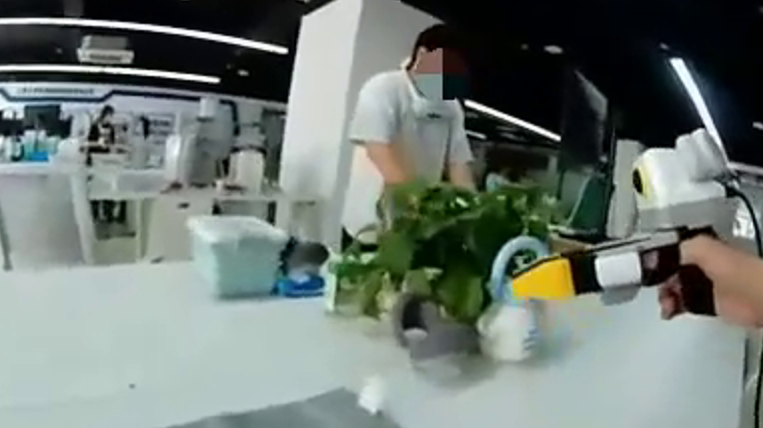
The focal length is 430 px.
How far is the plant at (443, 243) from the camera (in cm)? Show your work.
Actual size ≈ 20.8 cm
Endpoints: (442, 308), (445, 184)
Size in pixels = √((445 − 442)² + (308 − 184)²) = 124 px
Depth = focal length × actual size ÷ size in pixels = 430 × 20.8 ÷ 124 = 72.1 cm
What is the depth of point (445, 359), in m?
0.62
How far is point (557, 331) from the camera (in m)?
0.88
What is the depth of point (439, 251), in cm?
69.9
